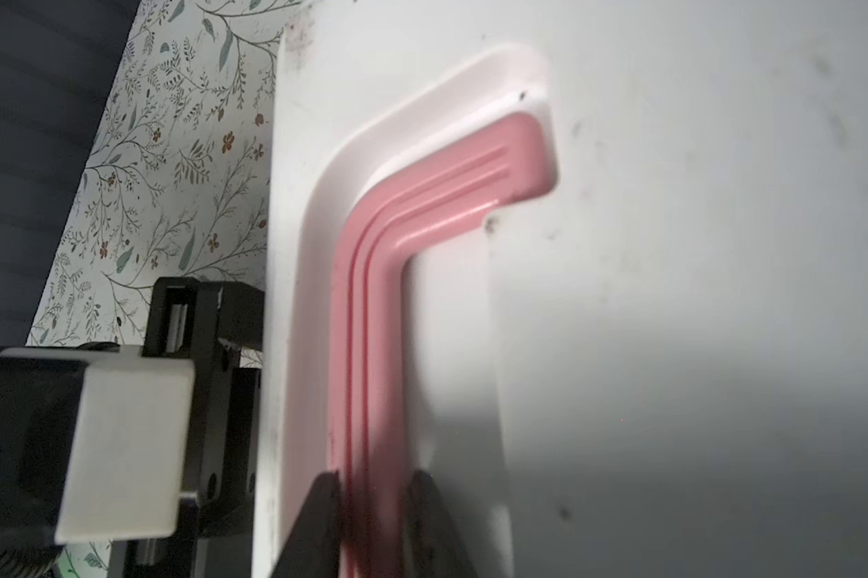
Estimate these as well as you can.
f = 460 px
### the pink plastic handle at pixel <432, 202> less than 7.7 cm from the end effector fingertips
yes

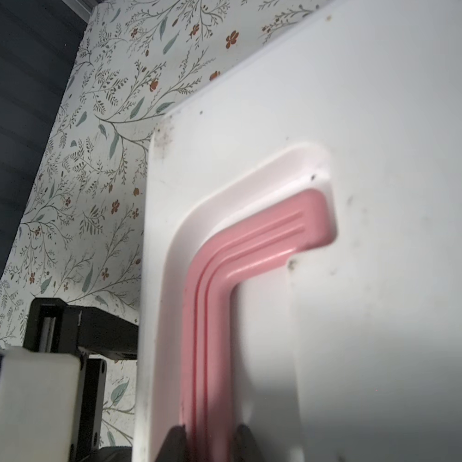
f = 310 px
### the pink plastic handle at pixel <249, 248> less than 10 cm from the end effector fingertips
yes

